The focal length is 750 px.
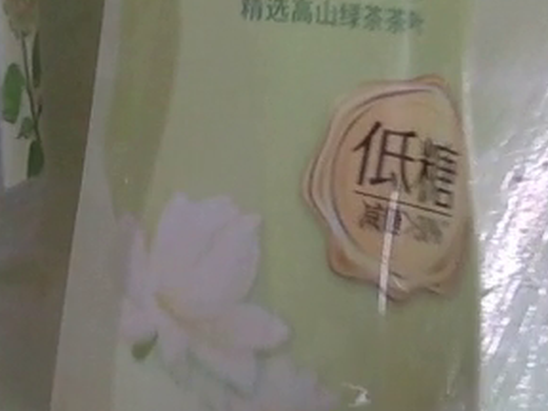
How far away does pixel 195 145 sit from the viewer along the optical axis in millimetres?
90

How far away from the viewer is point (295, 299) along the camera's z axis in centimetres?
8.9

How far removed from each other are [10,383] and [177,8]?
0.091 m

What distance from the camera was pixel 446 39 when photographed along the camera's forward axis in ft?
0.306

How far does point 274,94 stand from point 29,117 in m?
0.044

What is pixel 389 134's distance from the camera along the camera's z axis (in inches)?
3.52

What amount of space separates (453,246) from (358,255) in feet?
0.053

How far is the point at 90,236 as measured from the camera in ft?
0.332

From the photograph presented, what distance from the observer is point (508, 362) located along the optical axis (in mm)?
160

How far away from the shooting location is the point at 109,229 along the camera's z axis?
97 mm

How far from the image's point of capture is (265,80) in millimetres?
87

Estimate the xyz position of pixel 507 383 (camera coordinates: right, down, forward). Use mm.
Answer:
(50, 38, 161)

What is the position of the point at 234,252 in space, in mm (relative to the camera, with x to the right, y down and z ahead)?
(-4, 5, 89)

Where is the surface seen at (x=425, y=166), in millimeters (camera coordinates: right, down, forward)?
(19, -5, 92)

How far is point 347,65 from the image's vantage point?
88 millimetres

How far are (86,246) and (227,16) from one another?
0.121 ft

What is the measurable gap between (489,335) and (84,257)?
0.093 m

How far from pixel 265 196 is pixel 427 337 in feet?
0.090

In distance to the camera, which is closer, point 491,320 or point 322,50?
point 322,50
